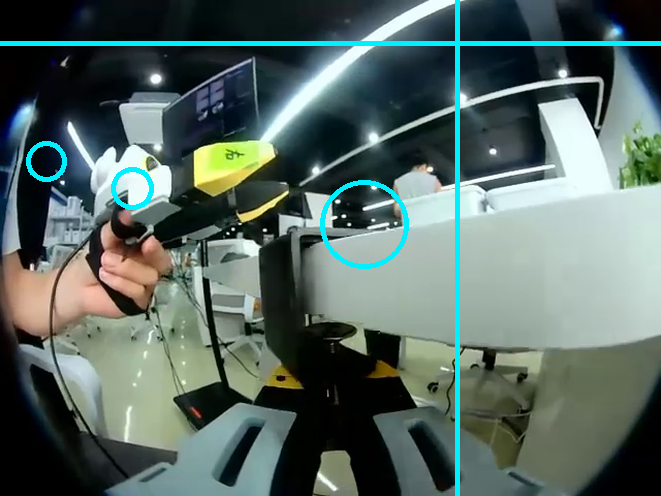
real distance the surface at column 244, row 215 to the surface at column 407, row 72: 3.00 m.
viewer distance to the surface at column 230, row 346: 1.52 m.
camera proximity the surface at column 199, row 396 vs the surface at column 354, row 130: The surface at column 199, row 396.
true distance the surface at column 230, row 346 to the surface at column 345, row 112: 3.38 m.
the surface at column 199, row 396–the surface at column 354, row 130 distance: 3.95 m.
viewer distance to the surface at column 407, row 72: 1.99 m.
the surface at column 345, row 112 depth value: 2.89 m.
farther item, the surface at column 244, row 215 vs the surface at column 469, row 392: The surface at column 469, row 392.
